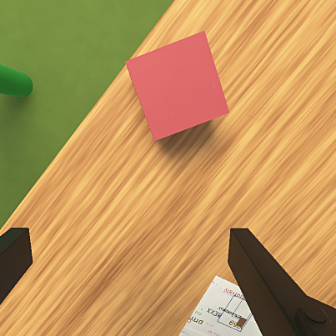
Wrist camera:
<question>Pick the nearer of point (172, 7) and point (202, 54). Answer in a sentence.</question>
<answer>Between point (172, 7) and point (202, 54), the one more in the foreground is point (202, 54).</answer>
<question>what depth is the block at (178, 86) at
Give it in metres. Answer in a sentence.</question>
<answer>Seen from the camera, the block at (178, 86) lies at a depth of 0.163 m.</answer>
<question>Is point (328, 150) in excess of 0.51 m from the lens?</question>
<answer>No.</answer>
